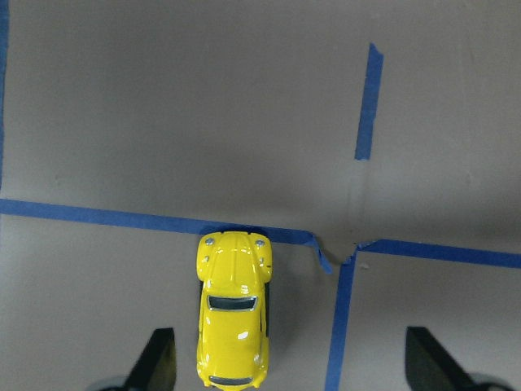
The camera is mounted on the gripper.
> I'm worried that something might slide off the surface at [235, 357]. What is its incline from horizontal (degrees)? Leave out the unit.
3
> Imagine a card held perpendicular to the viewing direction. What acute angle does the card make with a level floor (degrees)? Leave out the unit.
6
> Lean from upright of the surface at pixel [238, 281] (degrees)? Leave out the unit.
69
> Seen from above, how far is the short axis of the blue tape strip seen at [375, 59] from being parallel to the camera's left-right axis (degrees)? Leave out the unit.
10
